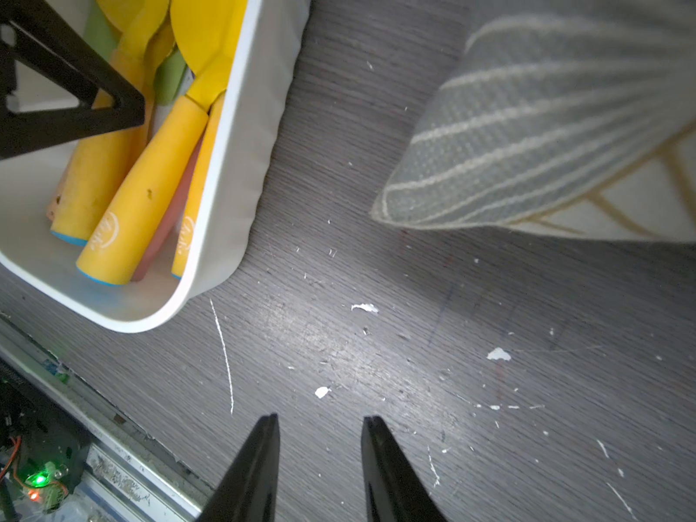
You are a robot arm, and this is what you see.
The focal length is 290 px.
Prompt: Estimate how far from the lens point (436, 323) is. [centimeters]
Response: 16.8

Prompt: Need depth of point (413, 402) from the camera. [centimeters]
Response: 17.6

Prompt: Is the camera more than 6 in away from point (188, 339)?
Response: yes

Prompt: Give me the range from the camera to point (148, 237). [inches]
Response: 6.3

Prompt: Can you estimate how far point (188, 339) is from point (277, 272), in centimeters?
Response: 9.0

